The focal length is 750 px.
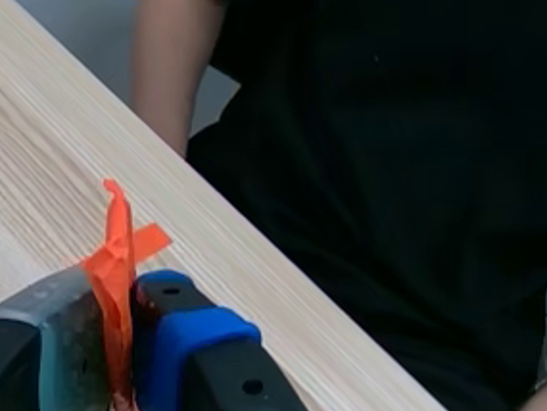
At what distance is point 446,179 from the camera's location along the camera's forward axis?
0.661 metres

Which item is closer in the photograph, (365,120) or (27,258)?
(27,258)

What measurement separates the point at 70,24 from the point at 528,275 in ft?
2.028

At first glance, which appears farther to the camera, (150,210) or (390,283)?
(390,283)

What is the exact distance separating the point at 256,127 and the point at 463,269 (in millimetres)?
227

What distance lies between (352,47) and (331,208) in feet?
0.453

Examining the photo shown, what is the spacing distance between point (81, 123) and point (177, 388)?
46.1cm

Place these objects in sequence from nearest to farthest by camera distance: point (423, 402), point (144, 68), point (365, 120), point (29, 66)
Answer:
point (423, 402)
point (29, 66)
point (365, 120)
point (144, 68)

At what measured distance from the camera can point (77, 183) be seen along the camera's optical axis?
19.57 inches

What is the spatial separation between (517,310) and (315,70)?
0.301 m

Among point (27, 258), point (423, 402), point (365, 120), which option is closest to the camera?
point (27, 258)

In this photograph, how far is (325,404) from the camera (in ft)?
1.500

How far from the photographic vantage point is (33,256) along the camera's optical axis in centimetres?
44.4

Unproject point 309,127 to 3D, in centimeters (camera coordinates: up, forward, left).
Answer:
(6.8, 68.5, -3.1)

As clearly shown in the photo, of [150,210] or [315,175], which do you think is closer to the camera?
[150,210]

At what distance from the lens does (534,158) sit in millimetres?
645

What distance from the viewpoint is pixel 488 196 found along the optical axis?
2.169 ft

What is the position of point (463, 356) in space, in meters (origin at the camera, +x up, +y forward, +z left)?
(-0.143, 0.716, -0.177)

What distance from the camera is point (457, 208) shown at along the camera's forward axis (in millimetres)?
666

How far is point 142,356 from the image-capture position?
11.7cm

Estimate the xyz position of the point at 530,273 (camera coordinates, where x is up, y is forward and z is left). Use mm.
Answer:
(-65, 721, -237)

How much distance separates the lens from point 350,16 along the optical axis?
0.666 meters

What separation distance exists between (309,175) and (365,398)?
0.834 feet
